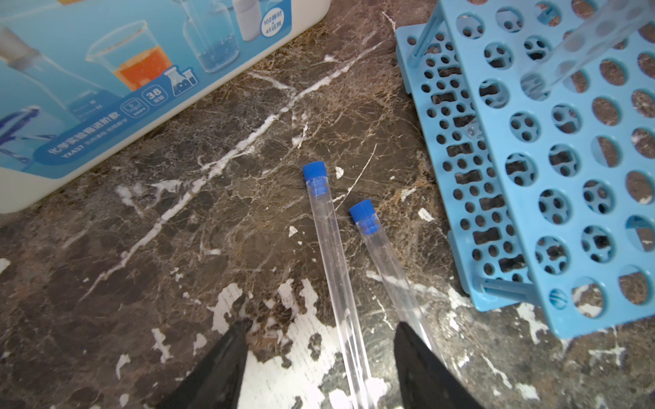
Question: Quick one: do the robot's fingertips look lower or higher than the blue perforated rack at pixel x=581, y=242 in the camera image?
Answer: In the camera image, the robot's fingertips appear lower than the blue perforated rack at pixel x=581, y=242.

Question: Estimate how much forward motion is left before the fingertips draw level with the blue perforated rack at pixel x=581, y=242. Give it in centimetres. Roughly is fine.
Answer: It's 3 cm.

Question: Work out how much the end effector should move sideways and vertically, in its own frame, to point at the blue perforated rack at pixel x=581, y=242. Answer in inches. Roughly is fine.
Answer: The in-plane displacement from the gripper axis to the blue perforated rack at pixel x=581, y=242 amounts to 5 in to the right and 1 in up.

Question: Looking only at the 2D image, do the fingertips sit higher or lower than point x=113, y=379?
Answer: The fingertips are higher in the 2D image.

